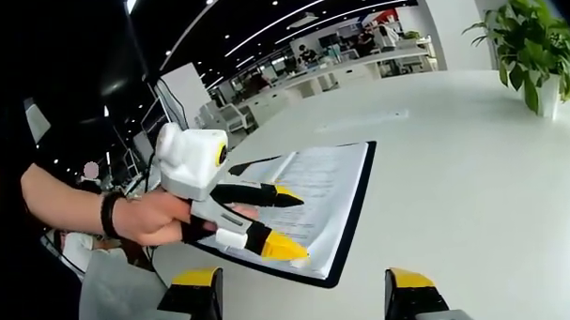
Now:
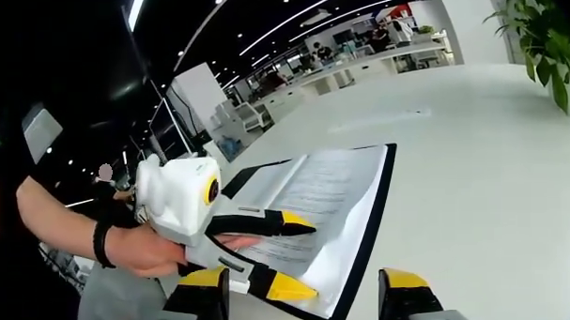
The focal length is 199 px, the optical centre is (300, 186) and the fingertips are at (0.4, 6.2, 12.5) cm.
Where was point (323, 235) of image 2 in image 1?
[314, 213]
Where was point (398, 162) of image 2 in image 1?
[378, 158]
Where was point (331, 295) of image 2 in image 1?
[323, 258]
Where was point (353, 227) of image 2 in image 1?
[340, 208]
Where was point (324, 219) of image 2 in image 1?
[314, 201]
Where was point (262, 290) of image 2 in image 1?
[258, 245]
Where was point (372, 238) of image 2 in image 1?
[356, 216]
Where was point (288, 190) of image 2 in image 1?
[281, 179]
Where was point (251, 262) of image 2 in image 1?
[249, 219]
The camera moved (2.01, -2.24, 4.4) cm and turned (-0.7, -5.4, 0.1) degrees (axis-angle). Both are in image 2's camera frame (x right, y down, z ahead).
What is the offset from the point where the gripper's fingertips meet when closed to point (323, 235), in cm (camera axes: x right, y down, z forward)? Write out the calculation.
Same point in image 1: (314, 213)
Lens distortion: small
Without the rotation = (314, 213) rotated by (0.7, 5.4, -0.1) degrees = (333, 211)
Parallax in y = 211 - 235 = -24 px
Pixels from centre = 211 - 186 = 25 px
Depth = (focal length × move down - pixels from centre × move ahead) / parallax = (199 × (-2.24) - 25 × 4.4) / (-24) = (-445.76 - 110) / (-24) = -555.76 / (-24) = 23.2 cm
Right of the camera ≈ 2.8 cm
Down from the camera ≈ 5.9 cm
From the fingertips = (right, down, depth) - fingertips = (2.8, 5.9, 23.2) - (0.4, 6.2, 12.5) = (2.4, -0.3, 10.7) cm
Would closing now pinch that exact spot? no
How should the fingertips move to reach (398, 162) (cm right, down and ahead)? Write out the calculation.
Same point in image 1: (378, 158)
Lens distortion: small
Without the rotation = (378, 158) rotated by (0.7, 5.4, -0.1) degrees = (401, 154)
Parallax in y = 154 - 162 = -8 px, too small to triangulate
Estimated depth ≈ 28.9 cm
Right of the camera ≈ 15.8 cm
Down from the camera ≈ -3.7 cm
From the fingertips = (right, down, depth) - fingertips = (15.8, -3.7, 28.9) - (0.4, 6.2, 12.5) = (15.4, -9.9, 16.4) cm
Would closing now pinch that exact spot? no
